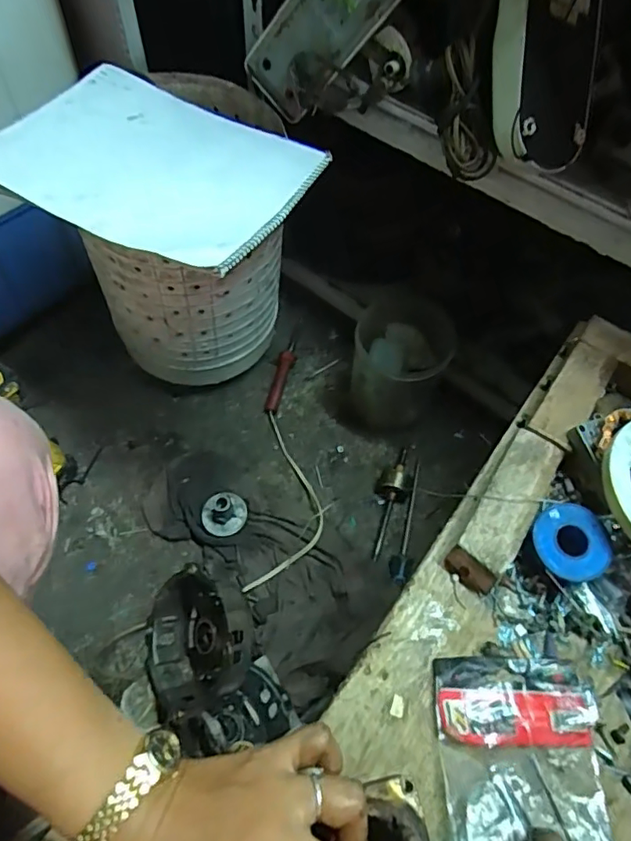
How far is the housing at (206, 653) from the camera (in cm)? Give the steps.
Endpoints: (192, 564), (192, 714)
Actual span: about 10.7 cm
Apparent span = 714 - 564 = 150 px
Focal length: about 540 px
Depth = focal length * actual span / apparent span = 540 * 10.7 / 150 = 38.5 cm
